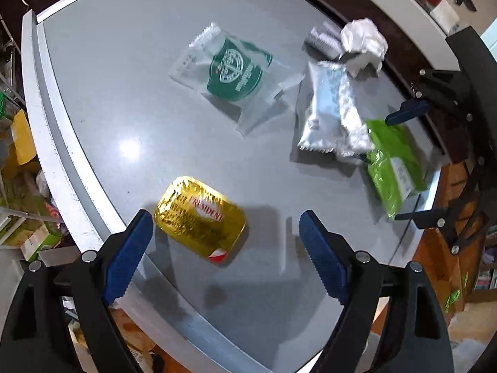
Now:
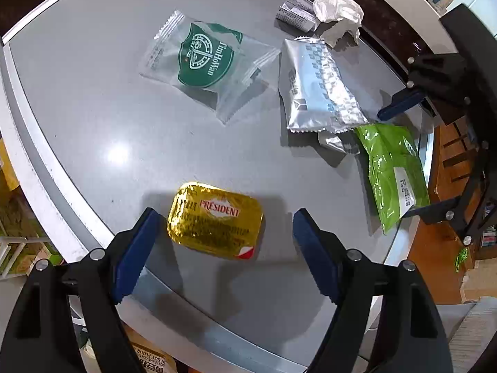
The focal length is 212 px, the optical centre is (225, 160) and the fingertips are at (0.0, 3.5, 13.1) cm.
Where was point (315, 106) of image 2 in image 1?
[327, 128]
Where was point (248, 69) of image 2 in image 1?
[273, 89]
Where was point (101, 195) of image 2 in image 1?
[118, 185]
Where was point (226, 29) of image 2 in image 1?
[258, 49]
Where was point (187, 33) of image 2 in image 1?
[221, 47]
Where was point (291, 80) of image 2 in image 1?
[309, 101]
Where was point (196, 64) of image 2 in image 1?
[226, 77]
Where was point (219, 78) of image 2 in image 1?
[246, 94]
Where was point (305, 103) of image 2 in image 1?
[318, 123]
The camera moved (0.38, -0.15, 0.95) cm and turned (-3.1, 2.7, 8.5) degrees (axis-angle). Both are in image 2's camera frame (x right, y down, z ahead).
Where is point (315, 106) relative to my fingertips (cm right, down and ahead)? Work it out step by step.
Match in image 1: (327, 128)
Lens distortion: too large to triangulate
Estimated depth ≈ 13.1 cm
Right of the camera ≈ 6.1 cm
Down from the camera ≈ -3.7 cm
From the fingertips = (right, down, depth) - fingertips = (6.1, -3.7, 13.1) - (0.0, 3.5, 13.1) = (6.1, -7.2, 0.0) cm
Between the fingers? no
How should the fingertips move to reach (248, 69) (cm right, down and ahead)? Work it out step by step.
Match in image 1: (273, 89)
Lens distortion: small
With the camera's turn undone = (273, 89) rotated by (3.1, -2.7, -8.5) degrees = (252, 71)
Shift in x = 252 - 248 = 4 px, too small to triangulate
Estimated depth ≈ 12.2 cm
Right of the camera ≈ 1.5 cm
Down from the camera ≈ -5.6 cm
From the fingertips = (right, down, depth) - fingertips = (1.5, -5.6, 12.2) - (0.0, 3.5, 13.1) = (1.5, -9.1, -0.9) cm
Between the fingers? no
